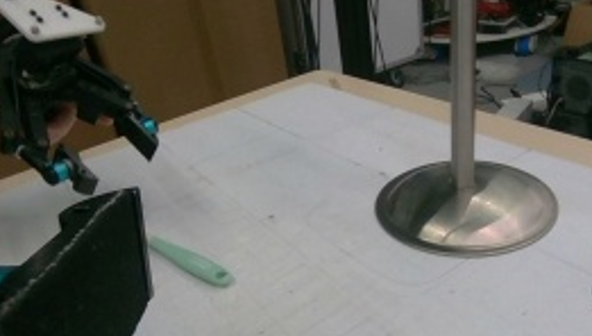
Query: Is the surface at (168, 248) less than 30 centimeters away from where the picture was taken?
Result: No
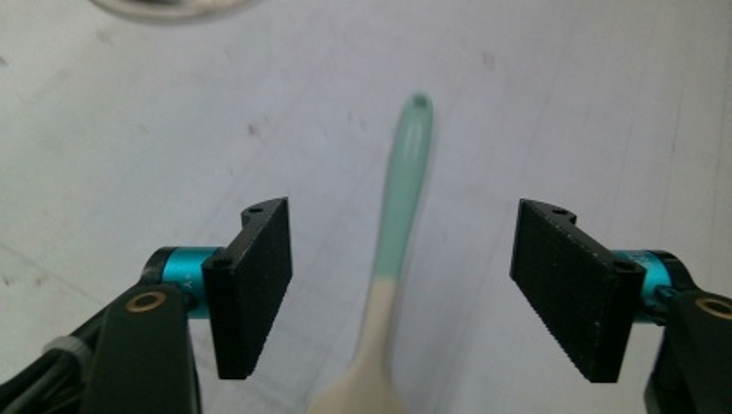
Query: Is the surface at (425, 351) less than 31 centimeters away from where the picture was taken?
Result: Yes
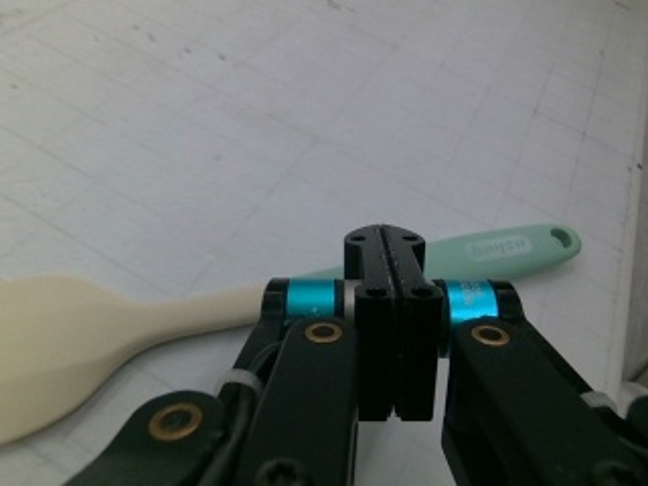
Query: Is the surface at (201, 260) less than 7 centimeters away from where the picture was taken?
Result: No
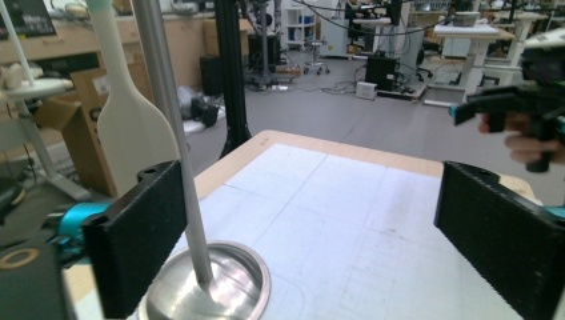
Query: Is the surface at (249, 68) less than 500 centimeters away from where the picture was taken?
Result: Yes
